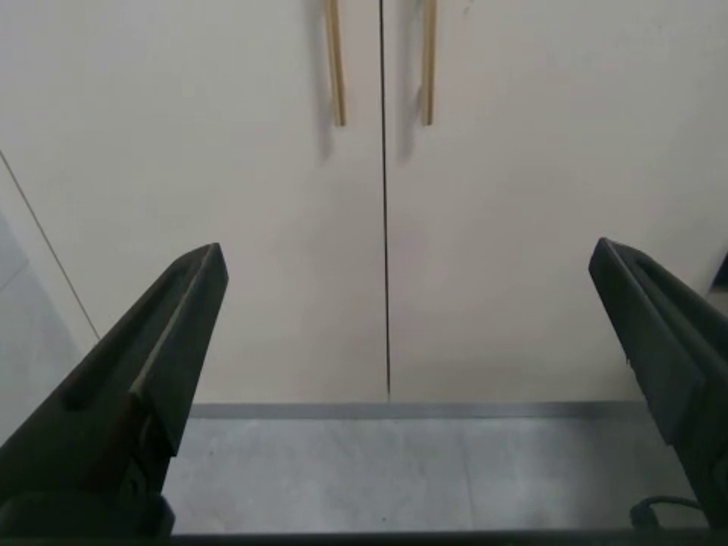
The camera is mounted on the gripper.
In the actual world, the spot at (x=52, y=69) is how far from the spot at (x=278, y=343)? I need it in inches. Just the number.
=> 15.4
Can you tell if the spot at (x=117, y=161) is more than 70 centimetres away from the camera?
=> no
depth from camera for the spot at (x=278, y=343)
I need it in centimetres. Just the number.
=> 66.9
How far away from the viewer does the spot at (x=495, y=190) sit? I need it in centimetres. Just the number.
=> 51.9
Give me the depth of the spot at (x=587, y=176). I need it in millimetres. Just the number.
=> 505
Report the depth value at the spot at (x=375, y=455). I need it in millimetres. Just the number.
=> 783
